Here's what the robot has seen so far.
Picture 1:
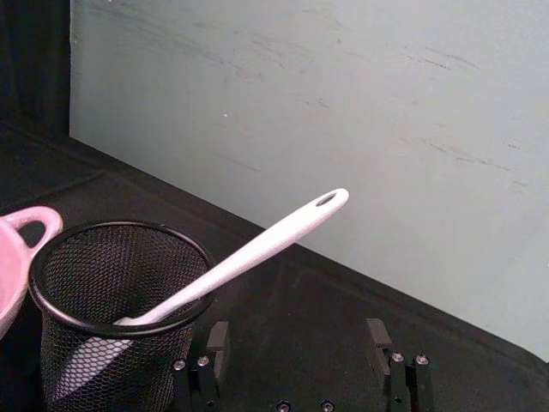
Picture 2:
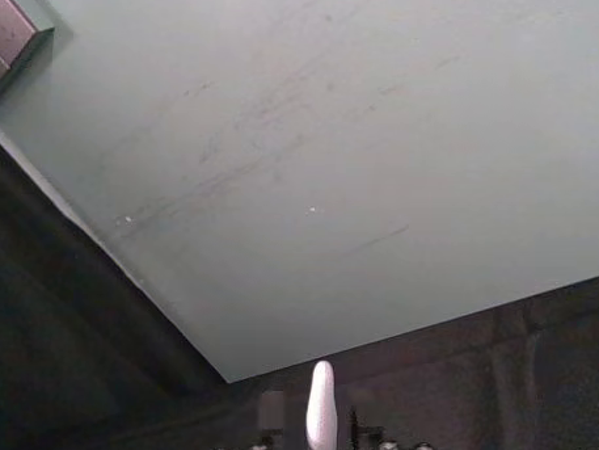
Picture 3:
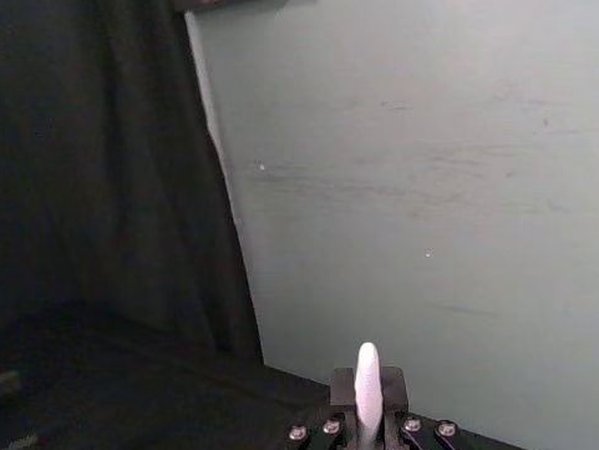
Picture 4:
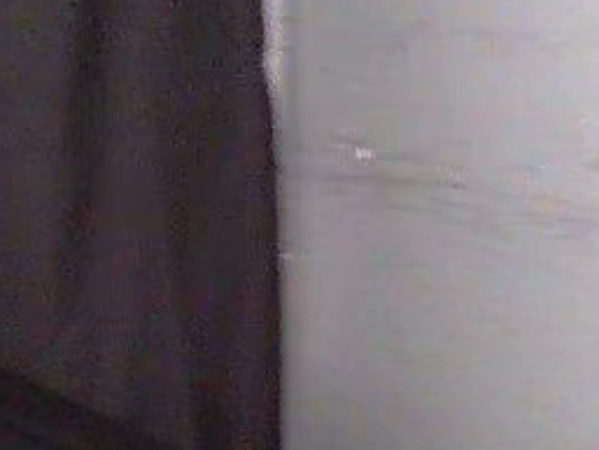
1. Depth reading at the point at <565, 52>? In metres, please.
0.756 m
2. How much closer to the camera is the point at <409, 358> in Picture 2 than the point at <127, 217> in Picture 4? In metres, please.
0.491 m
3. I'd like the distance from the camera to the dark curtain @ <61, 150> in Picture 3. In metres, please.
0.861 m
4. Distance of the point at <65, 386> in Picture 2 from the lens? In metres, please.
0.930 m
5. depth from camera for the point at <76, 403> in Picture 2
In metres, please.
0.939 m
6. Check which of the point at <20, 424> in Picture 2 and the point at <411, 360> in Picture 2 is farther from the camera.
the point at <20, 424> in Picture 2
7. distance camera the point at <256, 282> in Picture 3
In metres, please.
1.063 m
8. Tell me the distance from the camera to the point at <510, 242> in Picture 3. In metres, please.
0.698 m
